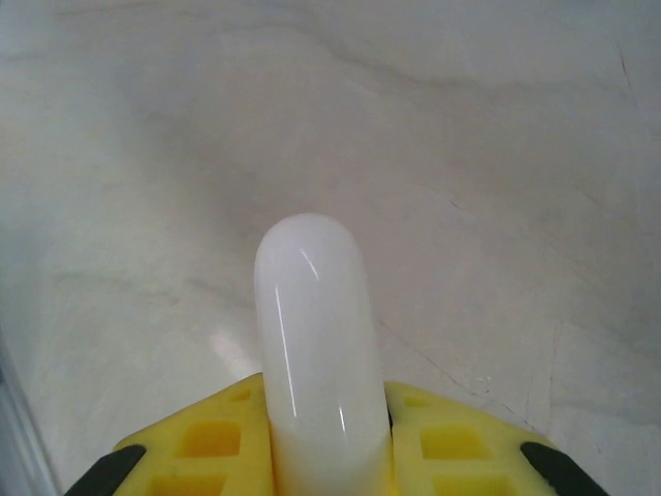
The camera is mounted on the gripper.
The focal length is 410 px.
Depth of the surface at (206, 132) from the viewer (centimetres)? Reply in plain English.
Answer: In camera coordinates, the surface at (206, 132) has a depth of 30.6 centimeters.
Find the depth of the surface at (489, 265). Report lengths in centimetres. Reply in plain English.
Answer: The distance between the lens and the surface at (489, 265) is 22.2 centimeters.
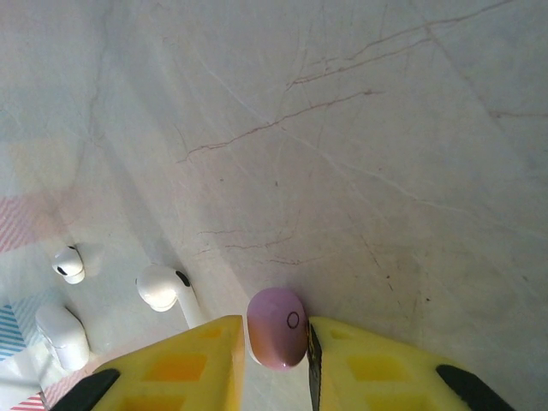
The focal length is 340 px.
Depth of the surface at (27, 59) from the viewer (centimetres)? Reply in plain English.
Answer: In camera coordinates, the surface at (27, 59) has a depth of 18.1 centimeters.
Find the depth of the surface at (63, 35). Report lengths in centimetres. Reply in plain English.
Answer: The distance between the lens and the surface at (63, 35) is 14.4 centimeters.
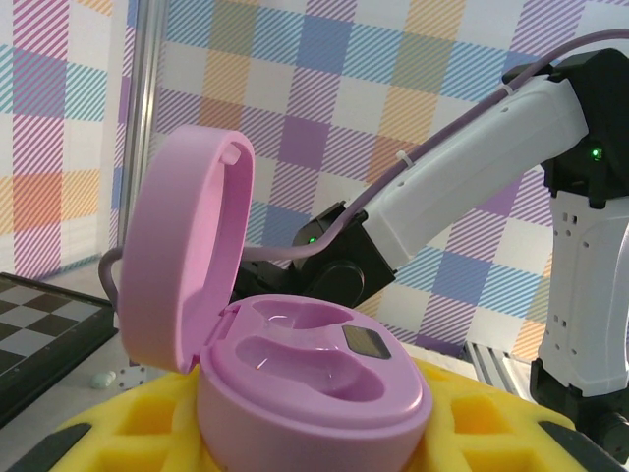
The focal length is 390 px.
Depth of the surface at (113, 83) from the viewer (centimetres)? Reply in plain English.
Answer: In camera coordinates, the surface at (113, 83) has a depth of 70.6 centimeters.
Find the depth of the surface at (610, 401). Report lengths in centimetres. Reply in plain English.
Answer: The distance between the lens and the surface at (610, 401) is 36.2 centimeters.
